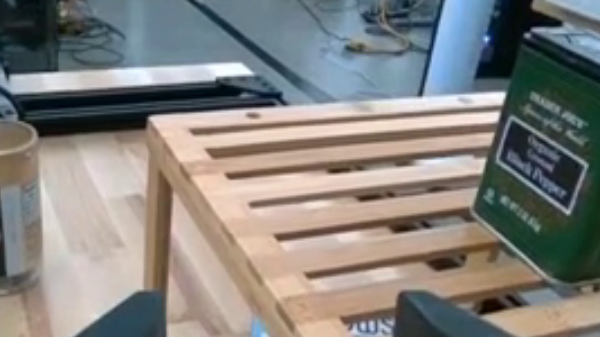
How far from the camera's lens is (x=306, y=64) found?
10.839ft

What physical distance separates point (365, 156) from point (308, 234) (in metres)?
0.079

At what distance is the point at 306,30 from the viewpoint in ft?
12.344

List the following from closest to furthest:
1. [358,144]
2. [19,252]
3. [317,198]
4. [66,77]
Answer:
[317,198] → [358,144] → [19,252] → [66,77]

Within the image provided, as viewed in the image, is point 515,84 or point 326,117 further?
point 326,117

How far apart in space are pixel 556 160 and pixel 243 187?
12.4 cm

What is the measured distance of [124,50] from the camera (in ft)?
10.356

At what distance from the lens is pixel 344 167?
35.4 cm

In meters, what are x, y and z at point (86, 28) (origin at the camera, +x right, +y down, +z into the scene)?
(-0.998, -0.655, 3.350)

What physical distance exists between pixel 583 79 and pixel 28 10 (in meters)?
0.378

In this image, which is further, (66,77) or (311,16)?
(311,16)

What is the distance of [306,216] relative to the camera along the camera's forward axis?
301mm

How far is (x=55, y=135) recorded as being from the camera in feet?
2.382

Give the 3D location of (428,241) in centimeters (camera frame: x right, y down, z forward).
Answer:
(5.0, 2.9, 29.9)

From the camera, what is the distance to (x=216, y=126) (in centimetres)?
37.6

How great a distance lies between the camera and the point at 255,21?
12.411ft

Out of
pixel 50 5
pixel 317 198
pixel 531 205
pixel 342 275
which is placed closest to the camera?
pixel 342 275

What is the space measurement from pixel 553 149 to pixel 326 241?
0.306ft

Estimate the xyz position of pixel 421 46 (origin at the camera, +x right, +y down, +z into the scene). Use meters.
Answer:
(0.583, -0.599, 3.732)

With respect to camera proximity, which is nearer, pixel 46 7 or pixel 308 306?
pixel 308 306

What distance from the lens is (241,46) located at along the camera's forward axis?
11.154 ft

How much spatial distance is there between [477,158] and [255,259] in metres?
0.161

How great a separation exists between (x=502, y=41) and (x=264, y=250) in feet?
10.545
